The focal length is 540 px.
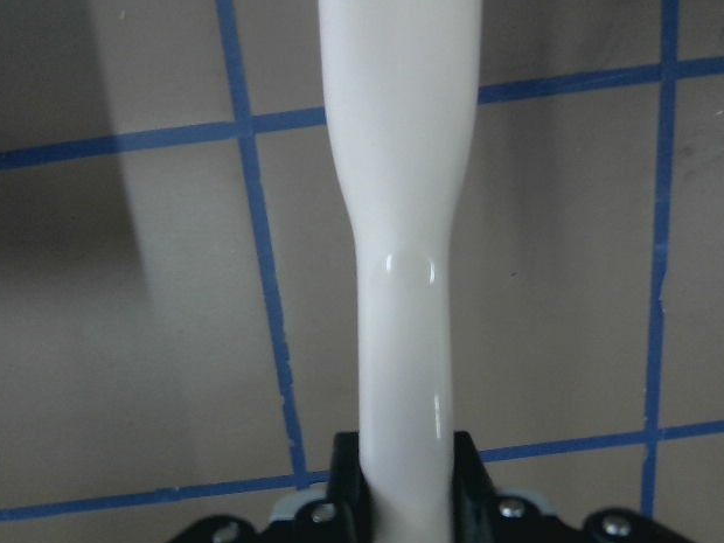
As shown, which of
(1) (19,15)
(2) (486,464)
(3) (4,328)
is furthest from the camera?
(2) (486,464)

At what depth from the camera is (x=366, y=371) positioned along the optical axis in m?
0.138

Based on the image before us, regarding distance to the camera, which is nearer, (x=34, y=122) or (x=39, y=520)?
(x=34, y=122)

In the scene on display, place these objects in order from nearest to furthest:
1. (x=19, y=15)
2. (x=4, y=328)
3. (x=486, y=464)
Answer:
(x=19, y=15)
(x=4, y=328)
(x=486, y=464)

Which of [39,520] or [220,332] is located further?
[39,520]

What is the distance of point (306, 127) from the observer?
0.312 metres

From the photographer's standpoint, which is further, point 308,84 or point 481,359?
point 481,359

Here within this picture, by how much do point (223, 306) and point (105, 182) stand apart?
101 millimetres

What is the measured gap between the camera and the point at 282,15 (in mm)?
294

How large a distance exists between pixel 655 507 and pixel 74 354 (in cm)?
42.2

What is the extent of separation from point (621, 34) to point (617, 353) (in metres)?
0.198

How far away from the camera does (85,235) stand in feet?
1.073

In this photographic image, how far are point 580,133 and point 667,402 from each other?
7.76 inches

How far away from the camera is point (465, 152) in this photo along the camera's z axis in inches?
5.69

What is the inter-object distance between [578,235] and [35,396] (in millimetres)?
367

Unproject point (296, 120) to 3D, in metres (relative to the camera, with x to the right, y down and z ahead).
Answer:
(-0.038, -0.087, 0.310)

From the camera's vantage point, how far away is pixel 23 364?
13.83 inches

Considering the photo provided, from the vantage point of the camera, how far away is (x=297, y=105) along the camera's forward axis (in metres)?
0.308

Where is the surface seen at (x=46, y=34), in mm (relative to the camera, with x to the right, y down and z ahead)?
(-173, -130, 294)

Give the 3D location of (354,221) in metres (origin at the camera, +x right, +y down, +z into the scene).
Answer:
(-0.002, -0.014, 0.145)

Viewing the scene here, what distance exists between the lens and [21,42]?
295 millimetres

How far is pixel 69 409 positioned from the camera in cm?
36.1

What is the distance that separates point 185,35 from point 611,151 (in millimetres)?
254
